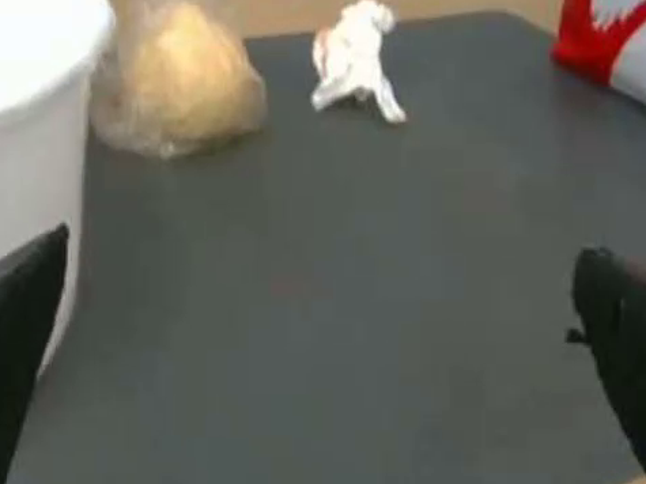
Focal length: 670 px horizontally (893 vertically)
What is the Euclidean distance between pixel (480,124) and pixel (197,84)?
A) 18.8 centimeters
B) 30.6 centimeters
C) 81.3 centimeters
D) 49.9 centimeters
A)
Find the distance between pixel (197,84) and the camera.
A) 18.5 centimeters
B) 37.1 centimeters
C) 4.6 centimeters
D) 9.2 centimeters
B)
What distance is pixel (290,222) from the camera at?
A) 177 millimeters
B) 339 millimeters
B)
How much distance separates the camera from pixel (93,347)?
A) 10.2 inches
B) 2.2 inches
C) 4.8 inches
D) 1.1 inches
A)
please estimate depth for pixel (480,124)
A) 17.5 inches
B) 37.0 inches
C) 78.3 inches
A)
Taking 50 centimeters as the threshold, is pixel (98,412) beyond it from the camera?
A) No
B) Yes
A)
